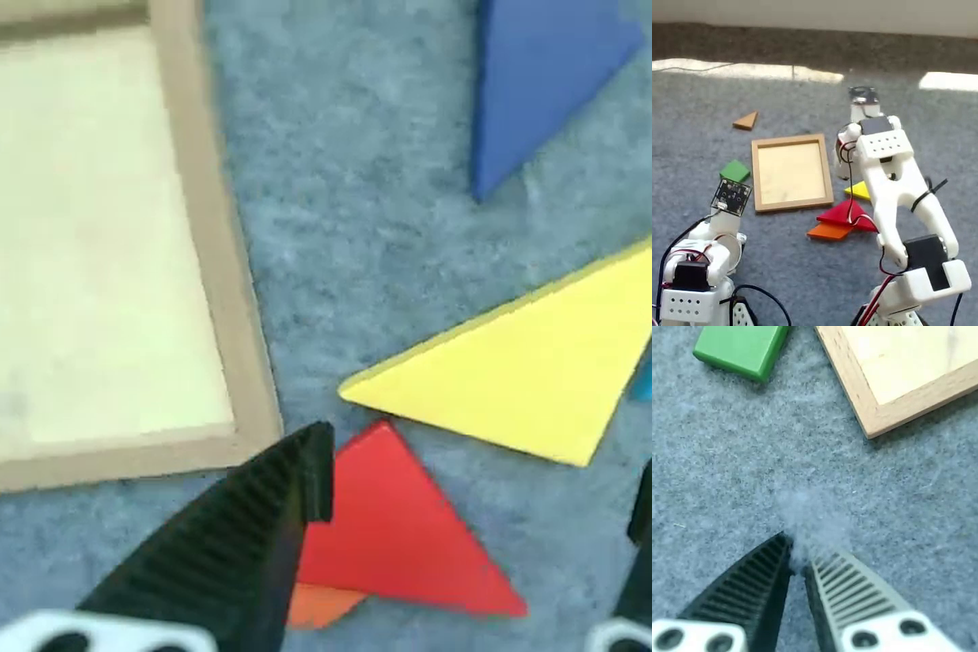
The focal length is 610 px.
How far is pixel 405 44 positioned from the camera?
0.456ft

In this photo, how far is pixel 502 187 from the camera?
14.5cm

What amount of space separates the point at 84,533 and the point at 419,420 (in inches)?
4.32

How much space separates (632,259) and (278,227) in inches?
3.34

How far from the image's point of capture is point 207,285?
15.4 centimetres

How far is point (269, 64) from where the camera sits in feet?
0.473

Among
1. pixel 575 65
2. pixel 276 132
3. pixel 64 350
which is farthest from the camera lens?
pixel 64 350

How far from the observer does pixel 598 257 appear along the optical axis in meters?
0.148

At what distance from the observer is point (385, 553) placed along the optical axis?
16.8cm

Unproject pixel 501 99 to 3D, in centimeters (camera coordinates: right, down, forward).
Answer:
(3.8, -4.9, 13.1)

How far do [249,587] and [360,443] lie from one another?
0.265 ft

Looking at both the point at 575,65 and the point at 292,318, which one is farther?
the point at 292,318

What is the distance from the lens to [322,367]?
0.166 m

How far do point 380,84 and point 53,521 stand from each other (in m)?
0.156

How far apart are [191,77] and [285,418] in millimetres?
89

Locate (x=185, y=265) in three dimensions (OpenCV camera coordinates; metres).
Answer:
(-0.035, -0.015, 0.159)

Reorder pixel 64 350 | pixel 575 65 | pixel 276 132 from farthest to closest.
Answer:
pixel 64 350
pixel 276 132
pixel 575 65

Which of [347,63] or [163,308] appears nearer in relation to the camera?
[347,63]

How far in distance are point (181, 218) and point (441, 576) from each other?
11.8 centimetres

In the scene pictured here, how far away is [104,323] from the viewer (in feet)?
0.547

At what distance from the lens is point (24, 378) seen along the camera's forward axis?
17.4 centimetres

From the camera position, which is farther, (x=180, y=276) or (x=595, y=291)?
(x=180, y=276)

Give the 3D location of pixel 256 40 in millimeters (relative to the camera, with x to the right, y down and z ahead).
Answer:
(-16, -65, 143)
